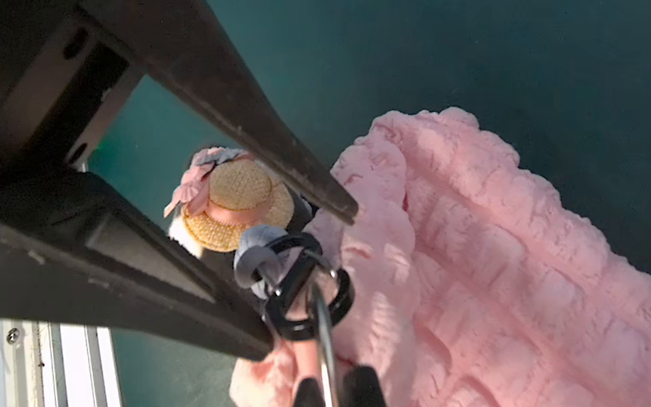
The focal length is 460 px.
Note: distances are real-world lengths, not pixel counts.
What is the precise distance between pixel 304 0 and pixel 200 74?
0.267 metres

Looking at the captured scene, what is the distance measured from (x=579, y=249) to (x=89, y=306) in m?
0.157

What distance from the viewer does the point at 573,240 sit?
169mm

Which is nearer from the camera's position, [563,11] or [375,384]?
[375,384]

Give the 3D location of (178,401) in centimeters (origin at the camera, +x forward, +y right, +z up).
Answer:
(29.0, -9.0, -11.1)

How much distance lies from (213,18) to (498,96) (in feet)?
0.704

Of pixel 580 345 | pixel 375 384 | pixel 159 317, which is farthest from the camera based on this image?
pixel 580 345

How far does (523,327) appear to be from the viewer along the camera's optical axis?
0.547 feet

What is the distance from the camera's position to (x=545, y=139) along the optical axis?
256 mm

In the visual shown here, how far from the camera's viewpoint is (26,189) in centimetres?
10.3

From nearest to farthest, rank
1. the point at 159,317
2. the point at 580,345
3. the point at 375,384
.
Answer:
the point at 375,384 < the point at 159,317 < the point at 580,345

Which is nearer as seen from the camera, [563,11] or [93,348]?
[563,11]

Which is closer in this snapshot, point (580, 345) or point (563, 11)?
point (580, 345)

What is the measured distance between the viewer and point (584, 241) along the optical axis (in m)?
0.169

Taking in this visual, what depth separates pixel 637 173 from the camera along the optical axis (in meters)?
0.237

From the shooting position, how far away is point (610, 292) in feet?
0.536

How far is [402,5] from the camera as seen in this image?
0.308 m

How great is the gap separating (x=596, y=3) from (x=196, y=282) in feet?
0.894

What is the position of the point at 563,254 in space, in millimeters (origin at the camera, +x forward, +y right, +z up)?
(168, 84, -16)

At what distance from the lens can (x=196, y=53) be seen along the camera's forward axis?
0.322 ft

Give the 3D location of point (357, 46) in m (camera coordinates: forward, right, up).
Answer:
(0.313, 0.022, 0.104)

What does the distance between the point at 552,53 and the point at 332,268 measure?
8.26 inches

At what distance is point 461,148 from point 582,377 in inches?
3.26
